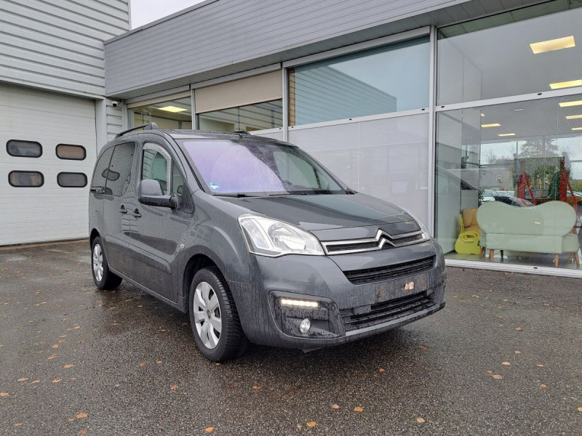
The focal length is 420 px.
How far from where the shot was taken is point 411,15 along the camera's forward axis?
6.54 metres

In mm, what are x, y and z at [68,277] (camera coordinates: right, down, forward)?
(-3389, 912, 6371)

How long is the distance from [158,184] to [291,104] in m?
5.86

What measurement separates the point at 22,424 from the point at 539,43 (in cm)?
747

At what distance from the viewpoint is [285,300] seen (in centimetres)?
259

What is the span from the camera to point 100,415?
8.04ft

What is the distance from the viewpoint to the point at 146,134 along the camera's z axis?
13.8 ft

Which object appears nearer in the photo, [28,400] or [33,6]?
[28,400]

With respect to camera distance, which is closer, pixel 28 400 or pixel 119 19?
pixel 28 400

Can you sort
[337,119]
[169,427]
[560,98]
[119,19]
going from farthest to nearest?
[119,19] → [337,119] → [560,98] → [169,427]

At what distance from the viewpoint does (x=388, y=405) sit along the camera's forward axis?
2.53 m

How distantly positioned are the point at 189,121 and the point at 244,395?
922cm

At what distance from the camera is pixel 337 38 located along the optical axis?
294 inches

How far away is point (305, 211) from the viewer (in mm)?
3043

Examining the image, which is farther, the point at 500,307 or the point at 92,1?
the point at 92,1

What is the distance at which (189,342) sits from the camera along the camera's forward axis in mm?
3578

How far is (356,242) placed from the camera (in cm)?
279

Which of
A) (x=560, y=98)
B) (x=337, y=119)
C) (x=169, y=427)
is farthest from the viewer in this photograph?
(x=337, y=119)

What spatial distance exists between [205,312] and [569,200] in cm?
555

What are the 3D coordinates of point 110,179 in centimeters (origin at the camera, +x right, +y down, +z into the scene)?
(-208, -44, 483)

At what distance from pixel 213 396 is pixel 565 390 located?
2.26 metres

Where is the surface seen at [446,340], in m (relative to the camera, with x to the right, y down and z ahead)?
(1.32, 1.05, 3.58)

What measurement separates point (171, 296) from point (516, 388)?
8.67ft
